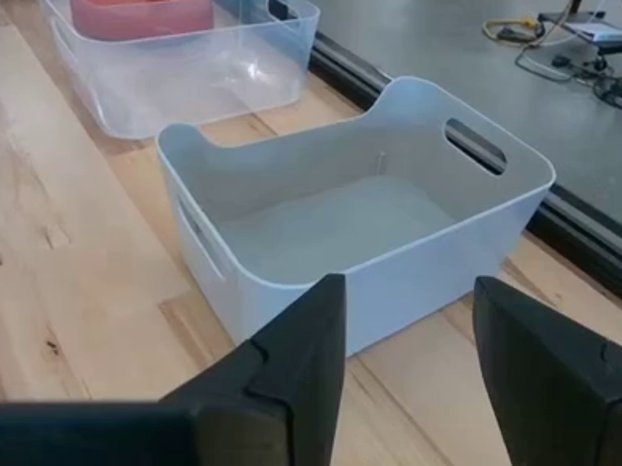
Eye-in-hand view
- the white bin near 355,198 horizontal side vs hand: Left.
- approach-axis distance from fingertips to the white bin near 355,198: 26.3 cm.
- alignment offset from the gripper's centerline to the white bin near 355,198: 1.6 cm to the left, then 7.2 cm down.
